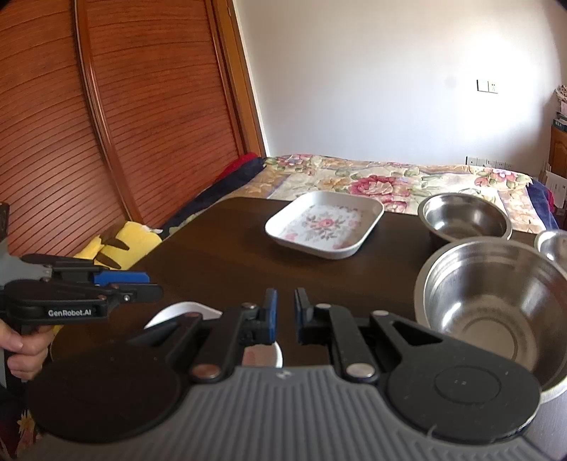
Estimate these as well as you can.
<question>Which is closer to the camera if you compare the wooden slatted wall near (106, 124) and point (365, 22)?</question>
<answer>The wooden slatted wall near (106, 124)</answer>
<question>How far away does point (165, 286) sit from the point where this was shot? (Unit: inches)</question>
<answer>Around 13.0 in</answer>
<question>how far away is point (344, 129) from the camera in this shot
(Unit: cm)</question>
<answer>Around 192.9 cm</answer>
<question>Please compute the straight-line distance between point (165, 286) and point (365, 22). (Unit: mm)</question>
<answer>Around 2026 mm</answer>
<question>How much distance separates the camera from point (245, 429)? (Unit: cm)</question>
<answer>Around 3.9 cm</answer>
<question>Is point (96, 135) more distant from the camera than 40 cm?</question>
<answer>Yes</answer>
